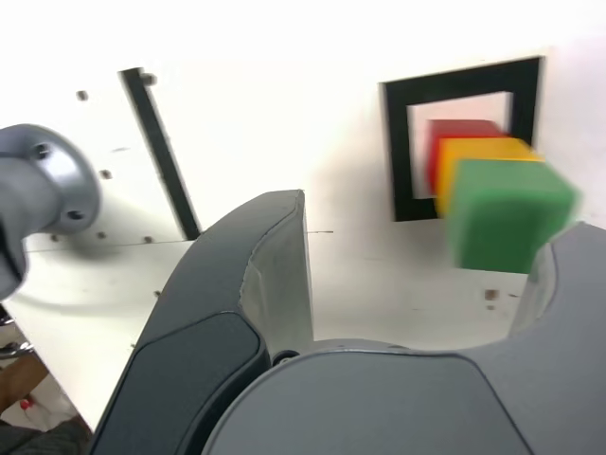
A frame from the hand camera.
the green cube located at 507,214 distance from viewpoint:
15.0 cm.
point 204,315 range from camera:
7.6 cm.
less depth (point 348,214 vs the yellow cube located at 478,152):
The yellow cube located at 478,152.
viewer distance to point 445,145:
21.0 cm.
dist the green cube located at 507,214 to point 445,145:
7.3 cm.
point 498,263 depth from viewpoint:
16.2 cm.
